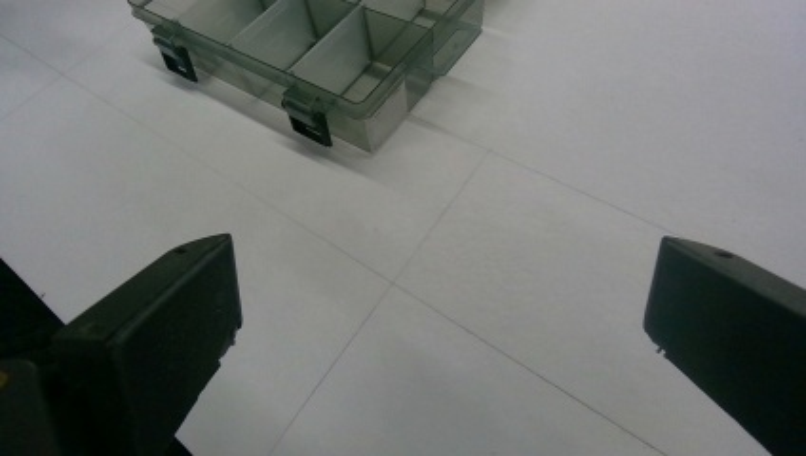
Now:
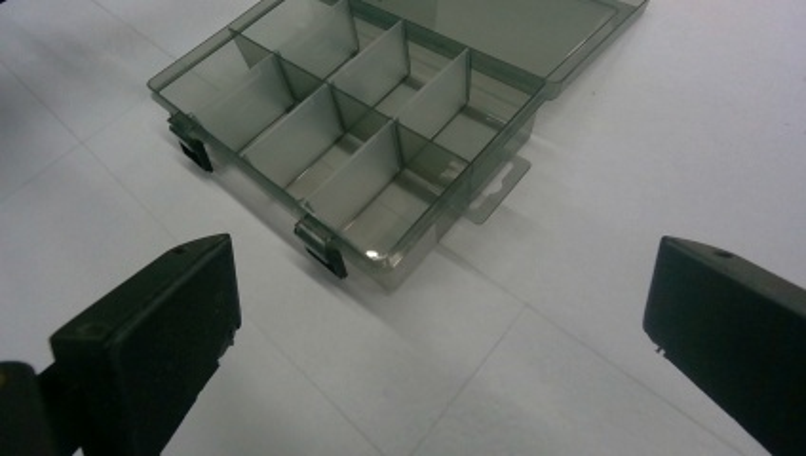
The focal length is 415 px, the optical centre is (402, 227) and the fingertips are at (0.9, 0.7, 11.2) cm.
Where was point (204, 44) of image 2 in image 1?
out of view
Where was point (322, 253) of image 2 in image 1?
[307, 116]
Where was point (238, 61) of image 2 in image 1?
out of view
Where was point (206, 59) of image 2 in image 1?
out of view
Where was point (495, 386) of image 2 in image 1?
[468, 212]
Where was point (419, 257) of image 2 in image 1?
[393, 123]
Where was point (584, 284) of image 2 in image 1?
[536, 130]
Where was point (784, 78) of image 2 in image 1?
out of view
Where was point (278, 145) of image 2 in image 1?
[259, 40]
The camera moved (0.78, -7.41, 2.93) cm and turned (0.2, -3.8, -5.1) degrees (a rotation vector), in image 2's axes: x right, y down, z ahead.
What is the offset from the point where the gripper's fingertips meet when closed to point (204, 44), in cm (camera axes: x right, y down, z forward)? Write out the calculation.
Same point in image 1: out of view, so can't triangulate
Estimated depth ≈ 25.9 cm
Right of the camera ≈ -12.5 cm
Down from the camera ≈ -11.5 cm
From the fingertips = (right, down, depth) - fingertips = (-12.5, -11.5, 25.9) - (0.9, 0.7, 11.2) = (-13.4, -12.2, 14.7) cm
Would the fingertips close on that exact spot? no
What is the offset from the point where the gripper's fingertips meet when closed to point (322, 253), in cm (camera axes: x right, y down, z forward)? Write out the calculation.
Same point in image 1: (307, 116)
Lens distortion: small
Corrected for the turn = (307, 116) rotated by (-0.2, 3.8, 5.1) degrees = (346, 112)
Shift in y = 112 - 253 = -141 px
Pixels from centre = 112 - 227 = -115 px
Depth = (focal length × move down - pixels from centre × move ahead) / shift = (415 × (-7.41) - (-115) × 2.93) / (-141) = (-3075.15 - (-336.95)) / (-141) = -2738.2 / (-141) = 19.4 cm
Right of the camera = (x - centre x) × depth / focal length = (322 - 402) × 19.4 / 415 = -3.7 cm
Down from the camera = (y - centre y) × depth / focal length = (253 - 227) × 19.4 / 415 = 1.2 cm
From the fingertips = (right, down, depth) - fingertips = (-3.7, 1.2, 19.4) - (0.9, 0.7, 11.2) = (-4.6, 0.5, 8.2) cm
Would the fingertips close on that exact spot? no
